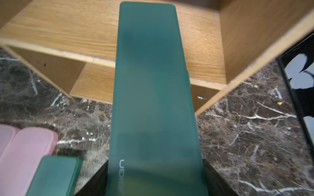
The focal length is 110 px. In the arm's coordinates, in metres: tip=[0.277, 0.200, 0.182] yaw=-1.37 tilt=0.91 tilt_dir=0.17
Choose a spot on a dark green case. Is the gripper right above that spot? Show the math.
Dark green case: pixel (153, 85)
Going straight down, the gripper lands at: (152, 158)
Gap right in the picture ≈ -0.004 m
Gap up in the picture ≈ 0.059 m
Picture right, in the arm's axes = (cos(yaw), sin(yaw)) = (cos(-1.37), sin(-1.37)) = (0.199, -0.980)
Picture up, in the arm's axes = (-sin(yaw), cos(yaw)) = (0.980, 0.199)
Move = gap right * picture right + gap up * picture up = -0.004 * (0.199, -0.980) + 0.059 * (0.980, 0.199) = (0.057, 0.016) m
Target = tip + move = (0.277, 0.200) + (0.057, 0.016) = (0.334, 0.216) m
Length of the move = sqrt(0.057^2 + 0.016^2) = 0.059 m
Lined up (within 0.02 m)? 0.059 >= 0.02, so no
